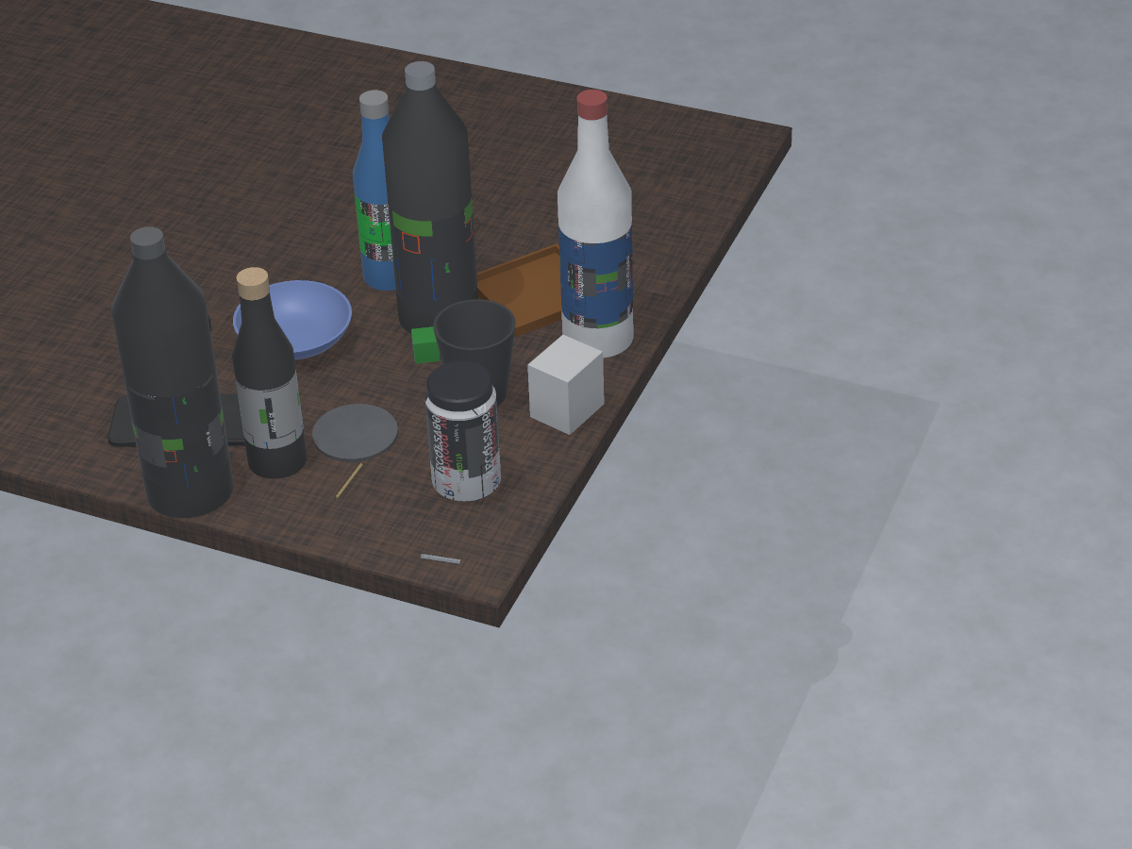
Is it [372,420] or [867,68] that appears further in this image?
[867,68]

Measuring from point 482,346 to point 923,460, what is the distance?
106.5cm

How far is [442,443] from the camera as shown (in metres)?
2.362

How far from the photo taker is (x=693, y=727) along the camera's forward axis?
3.043 meters

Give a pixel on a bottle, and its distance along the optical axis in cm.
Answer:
(267, 384), 236.8 cm

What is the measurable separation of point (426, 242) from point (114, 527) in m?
1.012

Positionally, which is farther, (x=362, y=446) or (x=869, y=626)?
(x=869, y=626)

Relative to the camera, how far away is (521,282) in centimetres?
268.2

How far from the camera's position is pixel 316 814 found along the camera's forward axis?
2951mm

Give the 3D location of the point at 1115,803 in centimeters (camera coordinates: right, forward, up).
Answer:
(66.2, 292.9, -45.6)

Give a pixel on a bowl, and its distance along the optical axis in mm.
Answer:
[307, 315], 2643 mm

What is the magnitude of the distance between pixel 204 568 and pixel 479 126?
0.765 m

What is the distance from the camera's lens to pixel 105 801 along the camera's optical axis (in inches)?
117.21

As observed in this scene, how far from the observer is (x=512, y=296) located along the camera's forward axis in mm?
2662

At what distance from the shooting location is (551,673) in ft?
10.243

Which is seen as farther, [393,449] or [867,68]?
[867,68]

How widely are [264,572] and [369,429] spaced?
32.92 inches

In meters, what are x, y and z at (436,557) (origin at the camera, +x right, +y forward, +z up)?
(-0.125, 2.345, -0.128)

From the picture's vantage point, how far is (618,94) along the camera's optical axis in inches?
117.12
